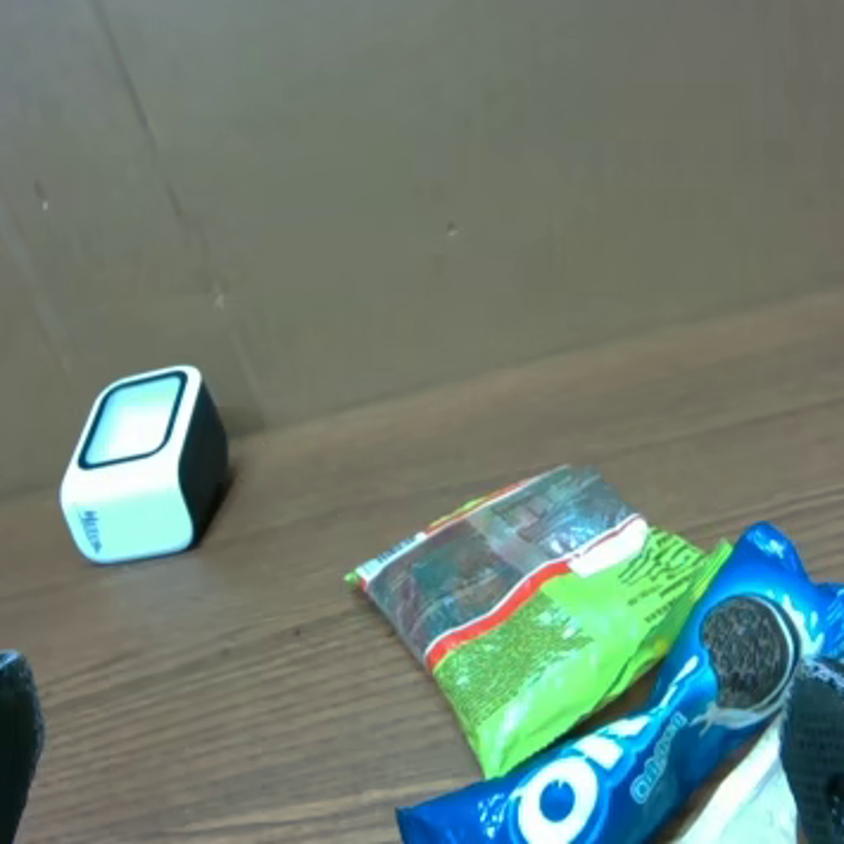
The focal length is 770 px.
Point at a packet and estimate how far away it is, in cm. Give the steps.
Location: (538, 593)
Opposite edges: (431, 672), (645, 521)
Size in pixels = sqrt((645 - 431)**2 + (672 - 521)**2) = 262 px
Real size ~ 12.0 cm
Depth = focal length * real size / size in pixels = 770 * 12.0 / 262 = 35.3 cm
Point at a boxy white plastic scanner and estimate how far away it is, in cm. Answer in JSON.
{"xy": [146, 474], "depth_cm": 49.7}
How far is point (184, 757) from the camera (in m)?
0.35
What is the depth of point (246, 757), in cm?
33.9
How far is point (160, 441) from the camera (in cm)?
51.4
